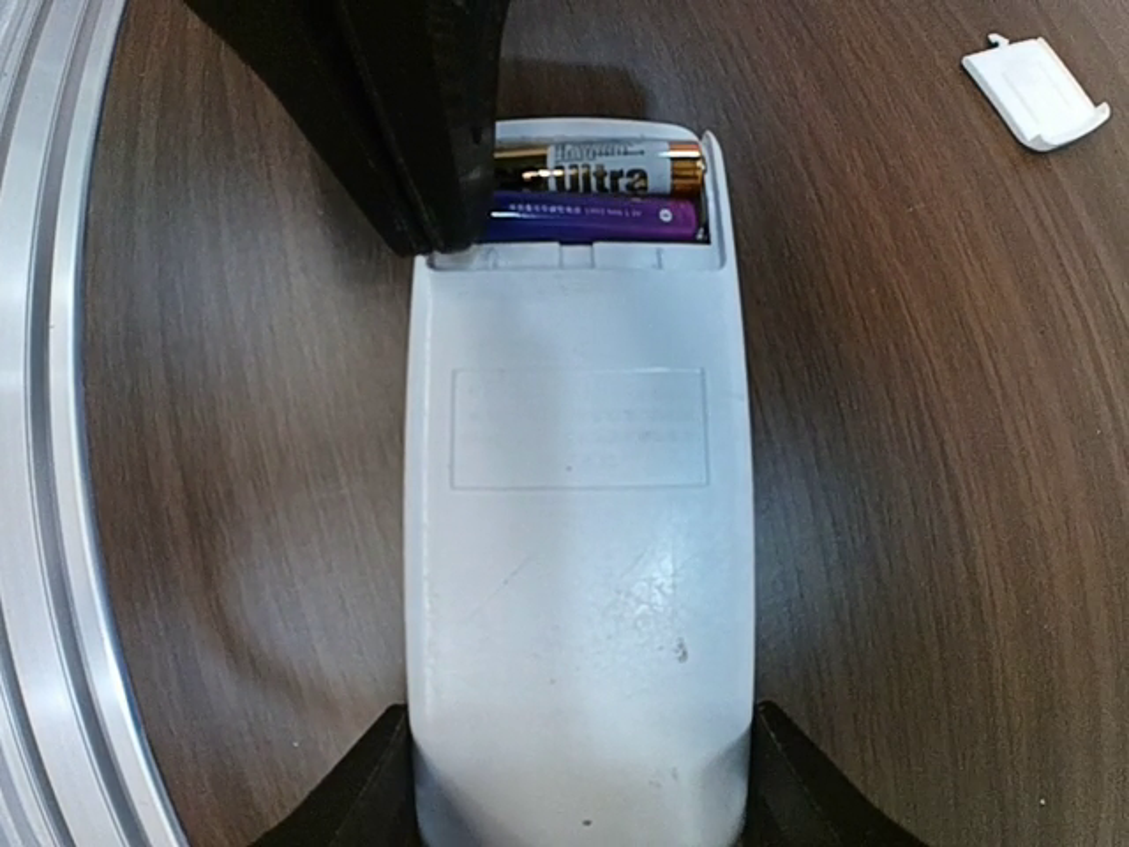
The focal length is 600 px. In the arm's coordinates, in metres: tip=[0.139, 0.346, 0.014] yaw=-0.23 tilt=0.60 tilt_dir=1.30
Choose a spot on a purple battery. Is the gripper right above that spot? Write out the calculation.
Purple battery: pixel (526, 216)
Spot straight below the gripper: (583, 740)
Offset right in the picture ≈ -0.007 m
Offset up in the picture ≈ 0.088 m
Picture right, in the arm's axes = (cos(yaw), sin(yaw)) = (cos(-0.23), sin(-0.23)) = (0.974, -0.228)
Picture up, in the arm's axes = (-sin(yaw), cos(yaw)) = (0.228, 0.974)
Move = offset right * picture right + offset up * picture up = -0.007 * (0.974, -0.228) + 0.088 * (0.228, 0.974) = (0.013, 0.087) m
New position = tip + move = (0.139, 0.346) + (0.013, 0.087) = (0.152, 0.433) m
Length of the move = sqrt(0.013^2 + 0.087^2) = 0.088 m
Lined up (within 0.02 m)? 0.088 >= 0.02, so no
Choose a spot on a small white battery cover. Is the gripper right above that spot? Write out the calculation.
Small white battery cover: pixel (1032, 89)
Spot straight below the gripper: (583, 740)
Offset right in the picture ≈ 0.135 m
Offset up in the picture ≈ 0.151 m
Picture right, in the arm's axes = (cos(yaw), sin(yaw)) = (cos(-0.23), sin(-0.23)) = (0.974, -0.228)
Picture up, in the arm's axes = (-sin(yaw), cos(yaw)) = (0.228, 0.974)
Move = offset right * picture right + offset up * picture up = 0.135 * (0.974, -0.228) + 0.151 * (0.228, 0.974) = (0.166, 0.116) m
New position = tip + move = (0.139, 0.346) + (0.166, 0.116) = (0.305, 0.462) m
Length of the move = sqrt(0.166^2 + 0.116^2) = 0.203 m
Lined up (within 0.02 m)? 0.203 >= 0.02, so no
